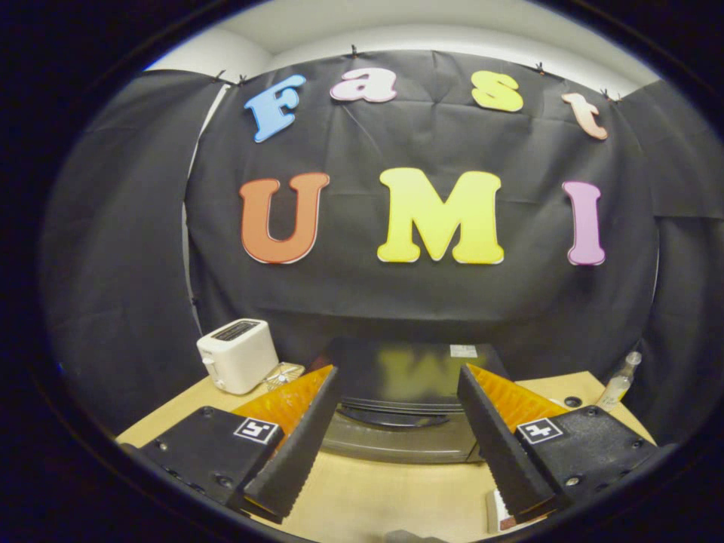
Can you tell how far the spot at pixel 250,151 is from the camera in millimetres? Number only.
717

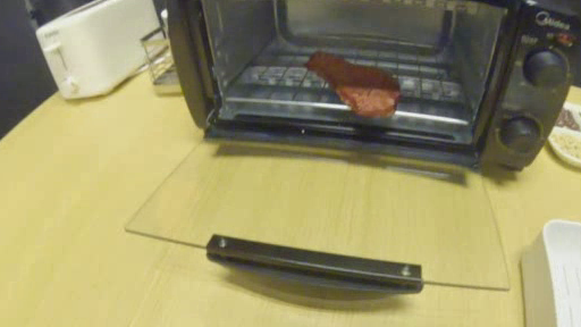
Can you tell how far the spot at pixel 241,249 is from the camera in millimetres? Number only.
217

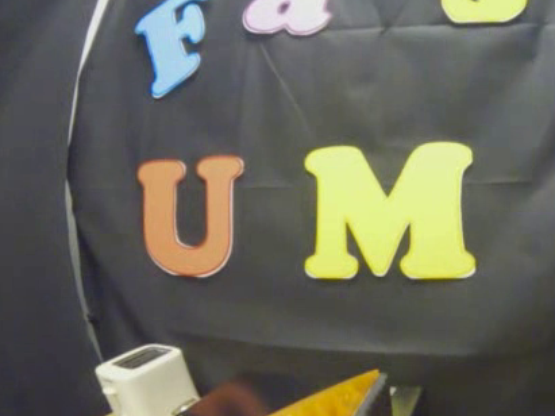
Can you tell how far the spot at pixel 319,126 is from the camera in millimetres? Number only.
923

